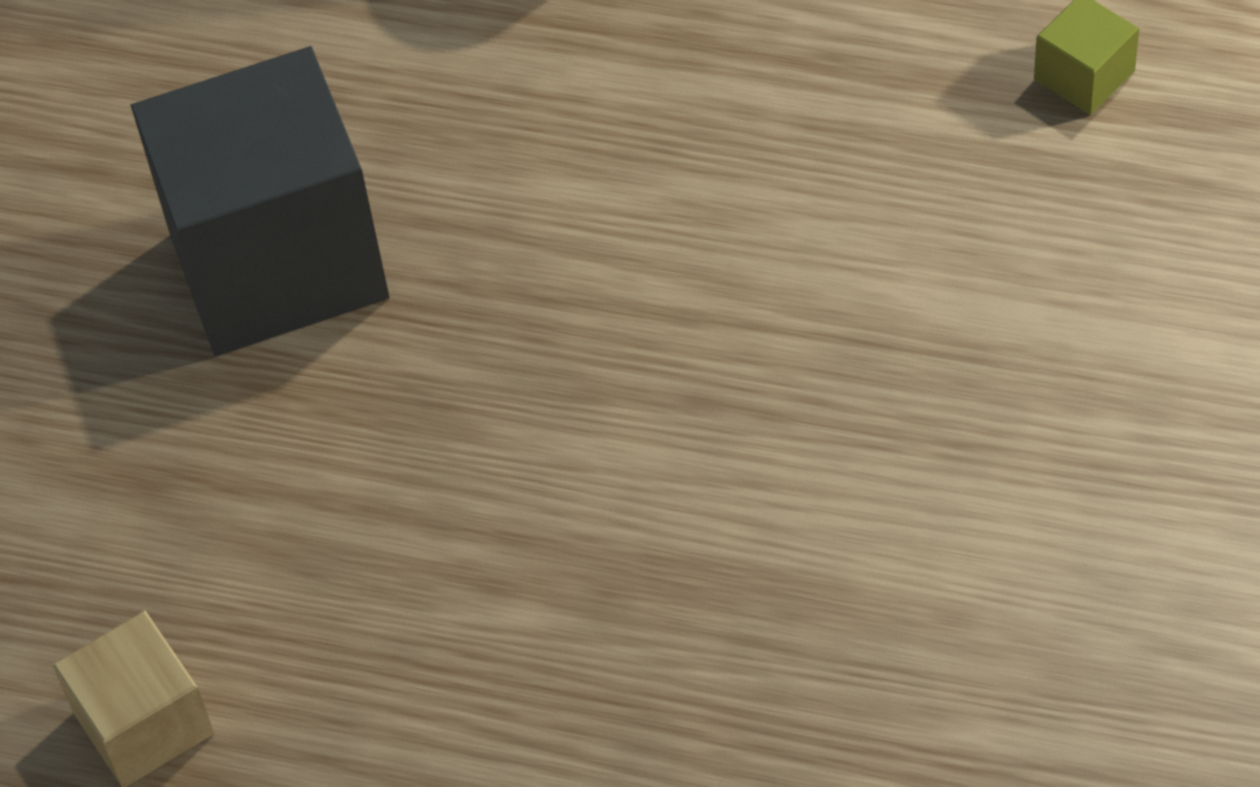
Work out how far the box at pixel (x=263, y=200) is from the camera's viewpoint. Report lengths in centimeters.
141
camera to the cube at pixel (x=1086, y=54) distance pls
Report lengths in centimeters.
150
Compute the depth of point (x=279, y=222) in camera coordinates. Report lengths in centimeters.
142
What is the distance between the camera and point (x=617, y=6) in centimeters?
158
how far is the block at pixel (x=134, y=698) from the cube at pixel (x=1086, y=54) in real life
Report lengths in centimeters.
51
